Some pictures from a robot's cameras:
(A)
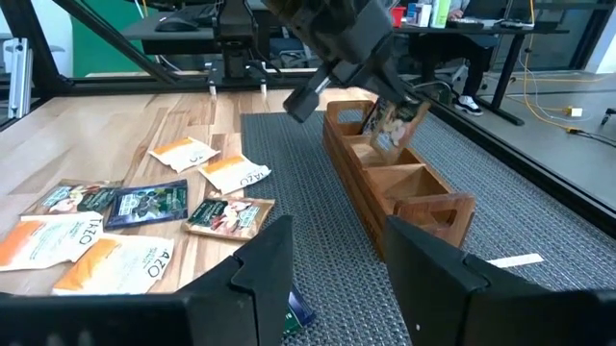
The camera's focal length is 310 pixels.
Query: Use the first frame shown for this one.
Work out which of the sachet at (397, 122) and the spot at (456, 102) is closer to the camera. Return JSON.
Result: {"estimate": "sachet at (397, 122)"}
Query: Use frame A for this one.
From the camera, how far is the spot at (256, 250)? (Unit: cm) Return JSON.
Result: {"estimate_cm": 7.7}
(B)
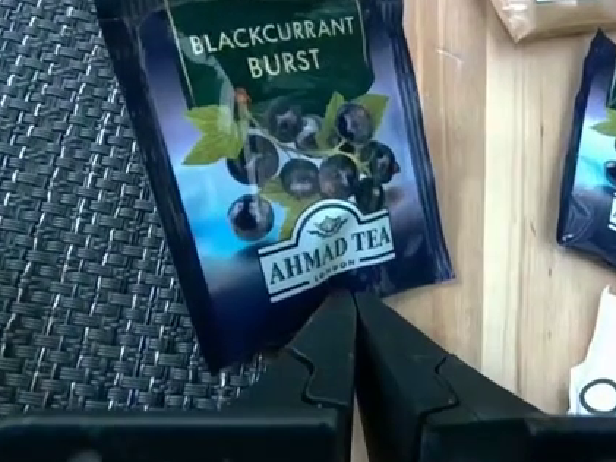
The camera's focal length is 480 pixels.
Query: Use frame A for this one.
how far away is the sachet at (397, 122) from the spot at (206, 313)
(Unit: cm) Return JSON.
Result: {"estimate_cm": 32.6}
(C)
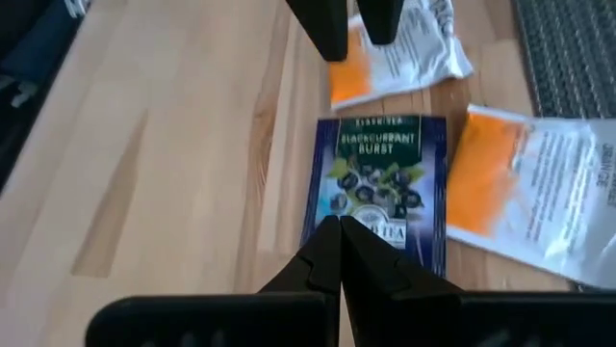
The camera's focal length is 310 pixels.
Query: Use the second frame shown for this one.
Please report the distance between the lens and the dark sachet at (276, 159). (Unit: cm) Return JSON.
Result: {"estimate_cm": 9.2}
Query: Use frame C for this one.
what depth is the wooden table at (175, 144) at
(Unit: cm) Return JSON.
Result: {"estimate_cm": 20.6}
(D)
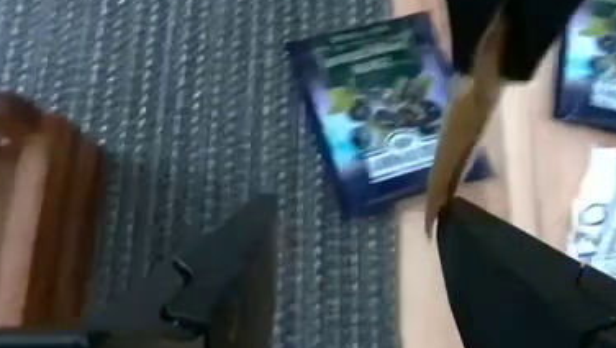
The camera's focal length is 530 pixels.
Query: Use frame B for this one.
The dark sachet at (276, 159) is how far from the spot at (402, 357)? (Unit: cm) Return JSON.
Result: {"estimate_cm": 4.4}
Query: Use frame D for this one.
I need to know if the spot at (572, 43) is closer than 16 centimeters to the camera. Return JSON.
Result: {"estimate": false}
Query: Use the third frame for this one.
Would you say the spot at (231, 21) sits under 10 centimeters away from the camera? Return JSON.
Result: {"estimate": false}
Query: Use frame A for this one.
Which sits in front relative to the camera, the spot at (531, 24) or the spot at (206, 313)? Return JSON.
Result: {"estimate": "spot at (206, 313)"}
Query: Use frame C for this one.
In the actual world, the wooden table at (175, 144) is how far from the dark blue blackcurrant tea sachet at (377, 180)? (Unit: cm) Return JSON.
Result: {"estimate_cm": 13.7}
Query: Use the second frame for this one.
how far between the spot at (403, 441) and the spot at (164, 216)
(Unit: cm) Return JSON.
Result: {"estimate_cm": 5.4}
